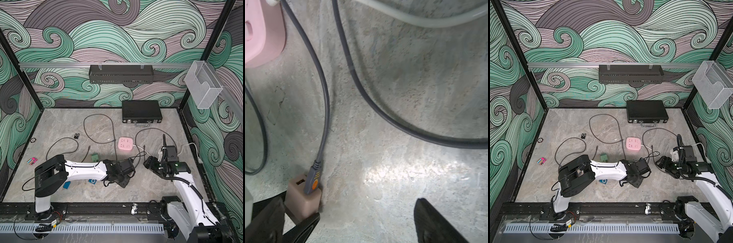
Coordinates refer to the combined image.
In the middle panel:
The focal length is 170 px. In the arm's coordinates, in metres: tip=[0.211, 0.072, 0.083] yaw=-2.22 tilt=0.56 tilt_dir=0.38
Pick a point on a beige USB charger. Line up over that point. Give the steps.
Beige USB charger: at (302, 204)
Going straight down, the gripper lands at: (389, 152)
Error right in the picture ≈ -0.094 m
Error up in the picture ≈ -0.073 m
Picture right, in the arm's axes = (cos(yaw), sin(yaw)) = (cos(-2.22), sin(-2.22)) = (-0.605, -0.797)
Picture up, in the arm's axes = (-sin(yaw), cos(yaw)) = (0.797, -0.605)
Move = error right * picture right + error up * picture up = -0.094 * (-0.605, -0.797) + (-0.073) * (0.797, -0.605) = (-0.001, 0.119) m
Goal = tip + move = (0.211, 0.072) + (-0.001, 0.119) = (0.210, 0.191) m
Length of the move = sqrt((-0.001)^2 + 0.119^2) = 0.119 m
Already lined up (within 0.02 m)? 0.119 >= 0.02, so no
